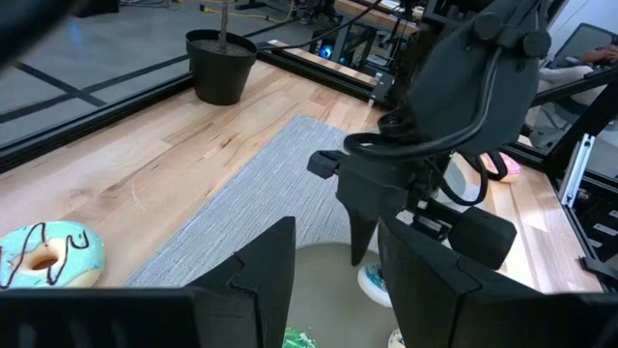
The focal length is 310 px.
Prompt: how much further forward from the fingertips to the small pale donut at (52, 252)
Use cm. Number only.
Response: 12.9

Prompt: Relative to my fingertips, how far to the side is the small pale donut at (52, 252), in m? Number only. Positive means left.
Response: 0.231

